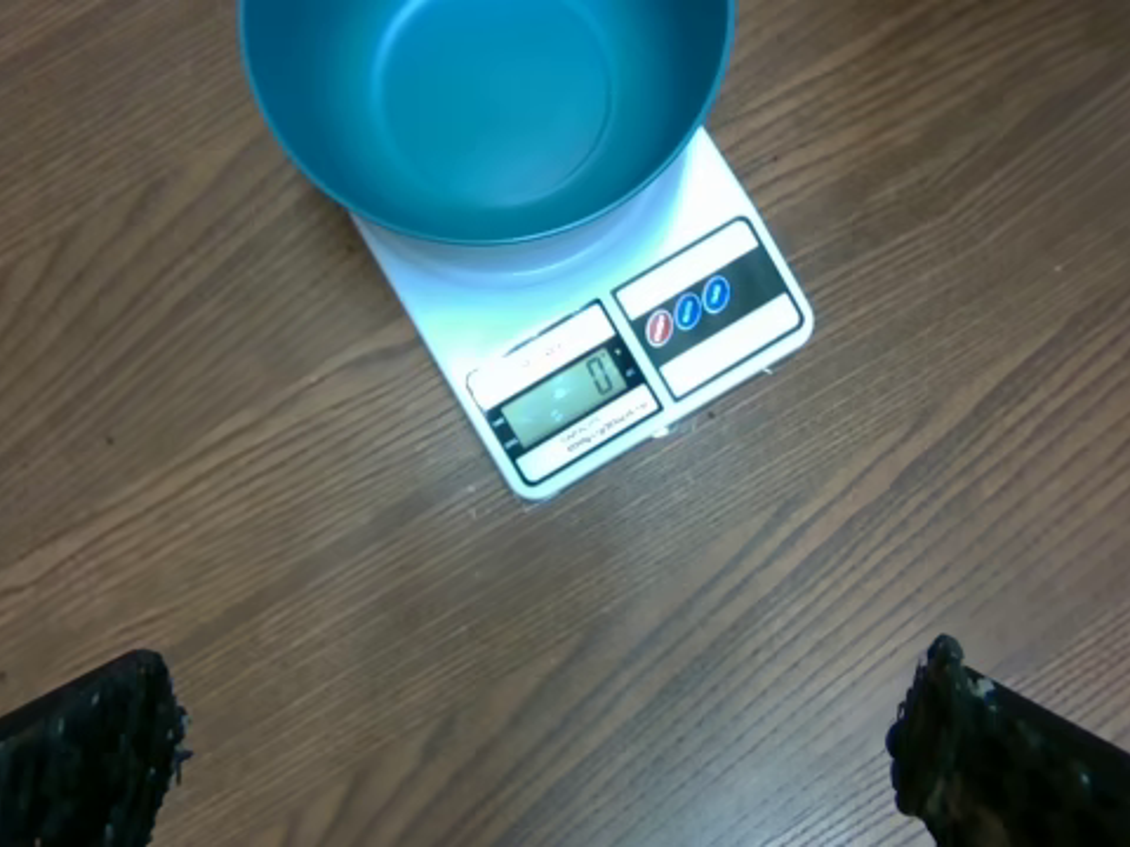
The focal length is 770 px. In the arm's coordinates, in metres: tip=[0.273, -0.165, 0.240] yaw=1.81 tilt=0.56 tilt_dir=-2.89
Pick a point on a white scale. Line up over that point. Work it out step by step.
White scale: at (601, 325)
Spot straight below the gripper: (554, 559)
Offset right in the image ≈ 0.020 m
Offset up in the image ≈ 0.101 m
Image right, in the arm's axes = (cos(yaw), sin(yaw)) = (cos(1.81), sin(1.81)) = (-0.237, 0.972)
Image up, in the arm's axes = (-sin(yaw), cos(yaw)) = (-0.972, -0.237)
Move = offset right * image right + offset up * image up = 0.020 * (-0.237, 0.972) + 0.101 * (-0.972, -0.237) = (-0.103, -0.004) m
Goal = tip + move = (0.273, -0.165) + (-0.103, -0.004) = (0.170, -0.169) m
Distance to move = sqrt((-0.103)^2 + (-0.004)^2) = 0.103 m
Lined up to begin with (within 0.02 m)? 0.103 >= 0.02, so no
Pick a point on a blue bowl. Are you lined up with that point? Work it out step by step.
Blue bowl: at (481, 116)
Spot straight below the gripper: (554, 559)
Offset right in the image ≈ -0.032 m
Offset up in the image ≈ 0.187 m
Image right, in the arm's axes = (cos(yaw), sin(yaw)) = (cos(1.81), sin(1.81)) = (-0.237, 0.972)
Image up, in the arm's axes = (-sin(yaw), cos(yaw)) = (-0.972, -0.237)
Move = offset right * image right + offset up * image up = -0.032 * (-0.237, 0.972) + 0.187 * (-0.972, -0.237) = (-0.174, -0.075) m
Goal = tip + move = (0.273, -0.165) + (-0.174, -0.075) = (0.099, -0.240) m
Distance to move = sqrt((-0.174)^2 + (-0.075)^2) = 0.189 m
Lined up (within 0.02 m)? 0.189 >= 0.02, so no
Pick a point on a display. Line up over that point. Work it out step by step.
Display: at (589, 384)
Spot straight below the gripper: (554, 559)
Offset right in the image ≈ 0.015 m
Offset up in the image ≈ 0.077 m
Image right, in the arm's axes = (cos(yaw), sin(yaw)) = (cos(1.81), sin(1.81)) = (-0.237, 0.972)
Image up, in the arm's axes = (-sin(yaw), cos(yaw)) = (-0.972, -0.237)
Move = offset right * image right + offset up * image up = 0.015 * (-0.237, 0.972) + 0.077 * (-0.972, -0.237) = (-0.078, -0.004) m
Goal = tip + move = (0.273, -0.165) + (-0.078, -0.004) = (0.195, -0.169) m
Distance to move = sqrt((-0.078)^2 + (-0.004)^2) = 0.078 m
Lined up to begin with (within 0.02 m)? 0.078 >= 0.02, so no
